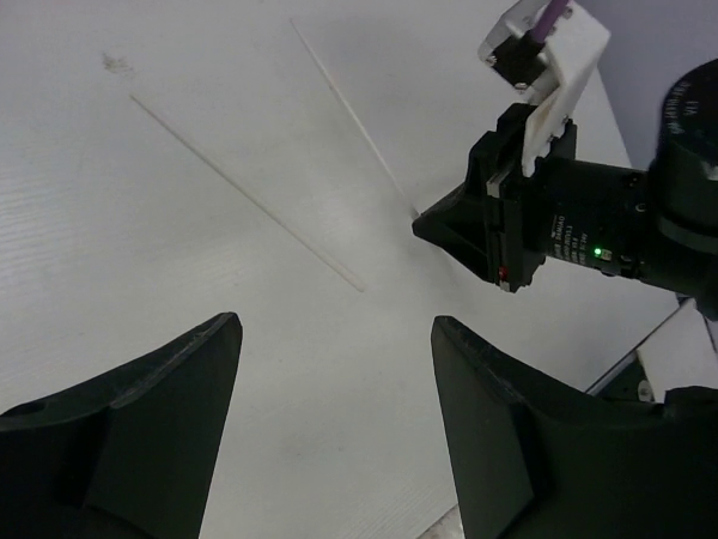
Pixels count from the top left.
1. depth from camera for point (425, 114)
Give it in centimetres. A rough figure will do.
47 centimetres
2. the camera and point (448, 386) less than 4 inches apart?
no
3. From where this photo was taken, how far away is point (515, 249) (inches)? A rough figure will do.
10 inches
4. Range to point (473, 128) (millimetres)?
505 millimetres
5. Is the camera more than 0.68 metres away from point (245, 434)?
no
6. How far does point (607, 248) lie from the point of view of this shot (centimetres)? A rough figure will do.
24 centimetres
